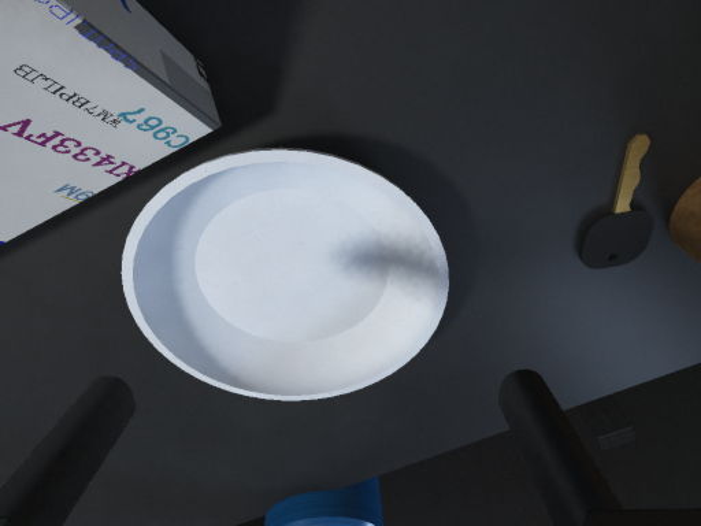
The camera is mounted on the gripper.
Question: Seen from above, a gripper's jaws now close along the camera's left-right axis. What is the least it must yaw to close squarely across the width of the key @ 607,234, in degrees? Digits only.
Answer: 5

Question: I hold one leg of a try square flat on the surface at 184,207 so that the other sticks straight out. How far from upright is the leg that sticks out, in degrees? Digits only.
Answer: 39

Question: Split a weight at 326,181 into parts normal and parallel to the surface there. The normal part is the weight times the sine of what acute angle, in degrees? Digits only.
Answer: 59

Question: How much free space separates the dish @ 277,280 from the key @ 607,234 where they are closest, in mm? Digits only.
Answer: 63

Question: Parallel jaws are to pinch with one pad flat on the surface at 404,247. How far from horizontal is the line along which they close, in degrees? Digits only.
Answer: 58

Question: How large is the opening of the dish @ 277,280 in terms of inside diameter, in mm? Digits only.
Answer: 114

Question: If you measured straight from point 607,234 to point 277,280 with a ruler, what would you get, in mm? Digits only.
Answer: 138

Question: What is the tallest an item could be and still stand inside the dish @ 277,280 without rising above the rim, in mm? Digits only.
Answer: 17

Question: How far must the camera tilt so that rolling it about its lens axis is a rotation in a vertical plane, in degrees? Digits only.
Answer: 54

